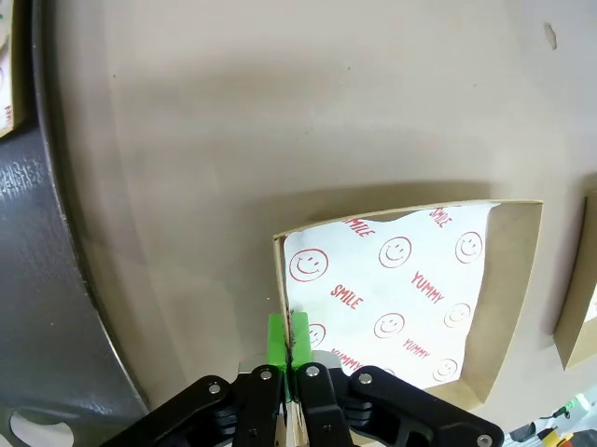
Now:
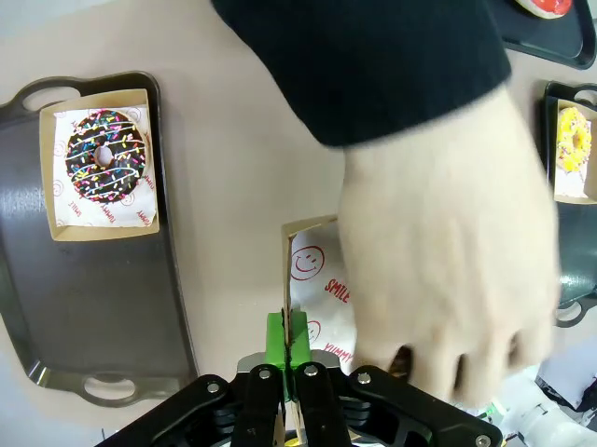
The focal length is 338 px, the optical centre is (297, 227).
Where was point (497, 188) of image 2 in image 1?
out of view
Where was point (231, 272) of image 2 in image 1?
[209, 224]
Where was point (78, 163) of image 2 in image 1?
out of view
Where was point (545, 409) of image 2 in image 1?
out of view
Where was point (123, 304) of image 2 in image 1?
[15, 303]
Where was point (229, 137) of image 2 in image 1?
out of view
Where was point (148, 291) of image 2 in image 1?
[46, 277]
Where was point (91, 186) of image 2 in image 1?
out of view
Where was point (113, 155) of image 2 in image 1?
out of view
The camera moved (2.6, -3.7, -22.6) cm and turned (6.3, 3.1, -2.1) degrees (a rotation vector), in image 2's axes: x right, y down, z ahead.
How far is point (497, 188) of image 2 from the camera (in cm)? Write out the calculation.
In image 1: out of view, so can't triangulate
Depth by eye ≈ 10.7 cm
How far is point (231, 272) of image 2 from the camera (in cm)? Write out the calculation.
In image 1: (209, 224)
Lens distortion: small
With the camera's turn undone = (209, 224) rotated by (-6.3, -3.1, 2.1) degrees = (188, 258)
Disparity in x = 188 - 231 = -43 px
Pixels from centre = 188 - 297 = -109 px
Depth = (focal length × move right - pixels from centre × move ahead) / disparity = (338 × 2.6 - (-109) × (-22.6)) / (-43) = (878.8 - 2463.4) / (-43) = -1584.6 / (-43) = 36.9 cm
